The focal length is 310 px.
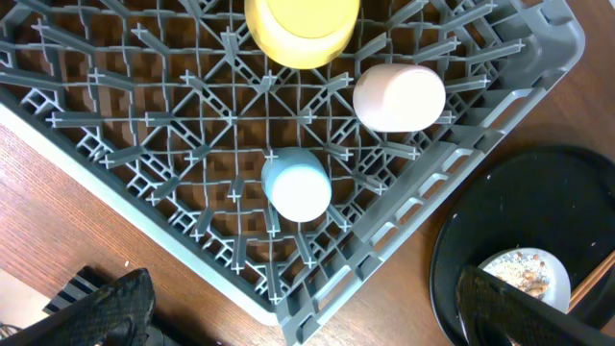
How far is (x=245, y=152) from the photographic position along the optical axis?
38.3 cm

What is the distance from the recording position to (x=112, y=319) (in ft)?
0.249

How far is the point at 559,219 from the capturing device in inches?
18.99

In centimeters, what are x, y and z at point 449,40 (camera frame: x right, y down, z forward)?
(15.1, -14.3, 33.4)

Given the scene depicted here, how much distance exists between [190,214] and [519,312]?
0.361m

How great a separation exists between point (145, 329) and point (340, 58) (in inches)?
13.77

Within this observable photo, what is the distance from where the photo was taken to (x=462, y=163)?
1.104 feet

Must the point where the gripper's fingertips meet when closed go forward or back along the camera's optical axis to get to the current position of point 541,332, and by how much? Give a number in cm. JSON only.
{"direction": "back", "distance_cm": 3.3}

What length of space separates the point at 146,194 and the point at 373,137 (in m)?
0.285

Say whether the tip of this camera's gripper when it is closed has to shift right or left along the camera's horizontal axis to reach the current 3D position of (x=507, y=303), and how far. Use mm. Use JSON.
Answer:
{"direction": "right", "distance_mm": 47}

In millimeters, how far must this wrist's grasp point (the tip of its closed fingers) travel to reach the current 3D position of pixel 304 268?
330

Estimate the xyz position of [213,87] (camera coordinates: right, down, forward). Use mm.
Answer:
(-110, -99, 359)

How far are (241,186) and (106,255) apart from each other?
0.188 metres

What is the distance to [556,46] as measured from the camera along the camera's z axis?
343 millimetres

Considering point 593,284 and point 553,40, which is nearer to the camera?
point 553,40

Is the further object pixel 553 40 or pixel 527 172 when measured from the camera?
pixel 527 172

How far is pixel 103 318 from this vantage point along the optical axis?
0.239 feet

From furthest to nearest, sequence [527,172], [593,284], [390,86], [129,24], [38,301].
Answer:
[593,284], [527,172], [38,301], [129,24], [390,86]

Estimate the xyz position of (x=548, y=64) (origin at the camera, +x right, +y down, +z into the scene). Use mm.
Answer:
(268, -122, 347)

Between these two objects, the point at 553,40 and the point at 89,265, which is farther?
the point at 89,265

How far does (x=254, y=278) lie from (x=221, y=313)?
0.068 metres

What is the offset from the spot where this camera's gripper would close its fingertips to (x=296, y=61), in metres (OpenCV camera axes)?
(-0.012, -0.147, 0.221)

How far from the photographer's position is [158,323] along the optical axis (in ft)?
1.287

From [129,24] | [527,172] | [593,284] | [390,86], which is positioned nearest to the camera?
[390,86]

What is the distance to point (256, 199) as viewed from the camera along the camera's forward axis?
39.6 centimetres

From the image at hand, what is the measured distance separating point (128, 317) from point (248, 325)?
38.3cm

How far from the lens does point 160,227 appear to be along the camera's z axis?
361 mm
